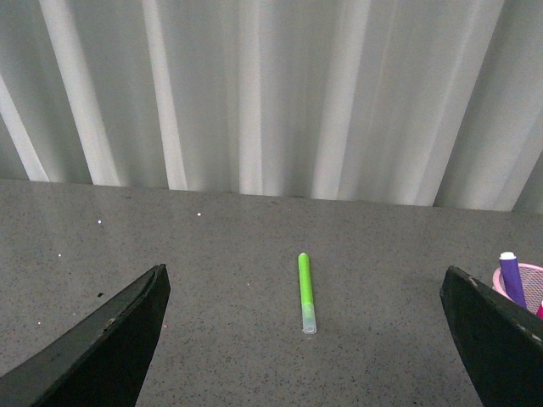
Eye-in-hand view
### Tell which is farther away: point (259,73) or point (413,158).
Point (413,158).

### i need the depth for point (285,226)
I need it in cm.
58.8 cm.

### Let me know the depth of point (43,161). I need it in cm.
65.8 cm.

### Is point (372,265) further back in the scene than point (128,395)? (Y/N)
Y.

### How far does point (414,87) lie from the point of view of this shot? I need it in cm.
57.8 cm.

